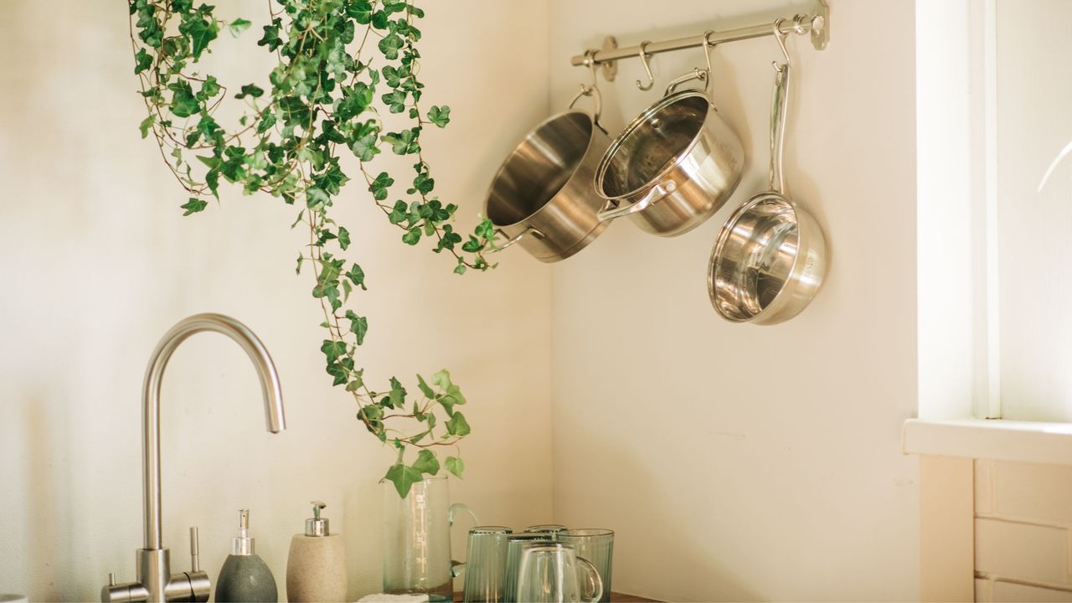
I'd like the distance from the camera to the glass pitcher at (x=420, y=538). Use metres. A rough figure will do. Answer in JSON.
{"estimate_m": 2.06}
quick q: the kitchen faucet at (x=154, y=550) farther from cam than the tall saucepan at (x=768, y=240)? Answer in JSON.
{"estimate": false}
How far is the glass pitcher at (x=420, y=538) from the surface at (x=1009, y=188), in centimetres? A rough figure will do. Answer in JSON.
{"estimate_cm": 96}
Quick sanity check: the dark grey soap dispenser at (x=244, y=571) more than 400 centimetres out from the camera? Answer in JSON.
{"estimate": false}
